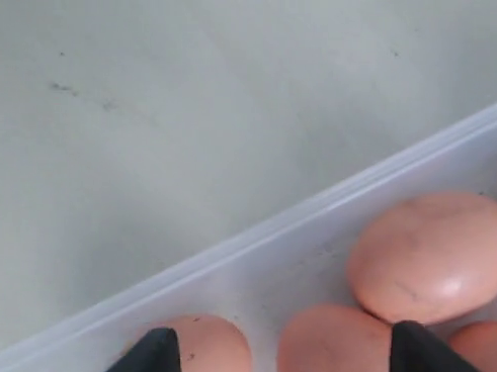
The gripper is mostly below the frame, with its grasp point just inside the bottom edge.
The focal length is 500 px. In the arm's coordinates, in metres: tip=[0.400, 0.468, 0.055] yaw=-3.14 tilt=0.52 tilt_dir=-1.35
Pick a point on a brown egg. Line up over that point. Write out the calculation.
Brown egg: pixel (439, 255)
Spot straight below the gripper: (294, 348)
Gap right in the picture ≈ 0.044 m
Gap up in the picture ≈ 0.030 m
Picture right, in the arm's axes = (cos(yaw), sin(yaw)) = (cos(-3.14), sin(-3.14)) = (-1.000, -0.002)
Picture up, in the arm's axes = (-sin(yaw), cos(yaw)) = (0.002, -1.000)
Move = gap right * picture right + gap up * picture up = 0.044 * (-1.000, -0.002) + 0.030 * (0.002, -1.000) = (-0.044, -0.030) m
Goal = tip + move = (0.400, 0.468) + (-0.044, -0.030) = (0.356, 0.438) m
Distance to move = sqrt((-0.044)^2 + (-0.030)^2) = 0.053 m
Already lined up (within 0.02 m)? 0.053 >= 0.02, so no
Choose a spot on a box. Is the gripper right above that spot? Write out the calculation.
Box: pixel (282, 267)
Spot straight below the gripper: (294, 348)
Gap right in the picture ≈ -0.008 m
Gap up in the picture ≈ 0.028 m
Picture right, in the arm's axes = (cos(yaw), sin(yaw)) = (cos(-3.14), sin(-3.14)) = (-1.000, -0.002)
Picture up, in the arm's axes = (-sin(yaw), cos(yaw)) = (0.002, -1.000)
Move = gap right * picture right + gap up * picture up = -0.008 * (-1.000, -0.002) + 0.028 * (0.002, -1.000) = (0.008, -0.028) m
Goal = tip + move = (0.400, 0.468) + (0.008, -0.028) = (0.408, 0.440) m
Distance to move = sqrt(0.008^2 + (-0.028)^2) = 0.029 m
Lined up (within 0.02 m)? 0.029 >= 0.02, so no
